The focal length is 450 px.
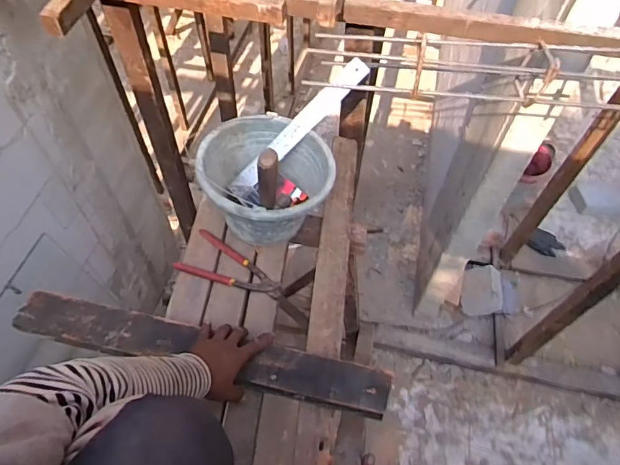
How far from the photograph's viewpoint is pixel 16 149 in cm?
123.6

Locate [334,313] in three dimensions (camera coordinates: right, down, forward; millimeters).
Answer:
(44, 144, 798)

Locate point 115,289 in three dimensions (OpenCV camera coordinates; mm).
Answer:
(-823, 240, 1892)

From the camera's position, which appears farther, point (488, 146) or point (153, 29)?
point (153, 29)

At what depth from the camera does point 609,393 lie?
2078 mm

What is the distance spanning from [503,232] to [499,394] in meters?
0.89

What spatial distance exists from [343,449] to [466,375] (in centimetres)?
165.4

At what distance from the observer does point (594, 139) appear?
1746mm

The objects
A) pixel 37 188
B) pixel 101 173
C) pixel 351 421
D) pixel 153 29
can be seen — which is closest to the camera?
pixel 351 421

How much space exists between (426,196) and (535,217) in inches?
26.02

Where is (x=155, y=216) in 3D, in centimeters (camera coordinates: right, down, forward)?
(-72.6, -7.7, 211.0)

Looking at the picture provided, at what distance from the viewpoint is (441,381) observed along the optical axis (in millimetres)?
2150

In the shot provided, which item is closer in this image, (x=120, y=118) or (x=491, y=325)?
(x=120, y=118)

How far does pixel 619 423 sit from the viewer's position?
6.675ft

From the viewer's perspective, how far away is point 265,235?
0.82m

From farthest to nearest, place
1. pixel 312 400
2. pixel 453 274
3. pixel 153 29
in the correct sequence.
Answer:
pixel 153 29 > pixel 453 274 > pixel 312 400

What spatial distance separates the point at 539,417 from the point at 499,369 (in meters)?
0.26

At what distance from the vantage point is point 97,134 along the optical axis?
5.159 feet

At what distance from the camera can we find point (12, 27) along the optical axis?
115.8 centimetres

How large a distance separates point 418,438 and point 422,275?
74.3 centimetres

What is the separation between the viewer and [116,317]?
2.468 feet

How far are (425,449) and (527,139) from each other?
55.70 inches
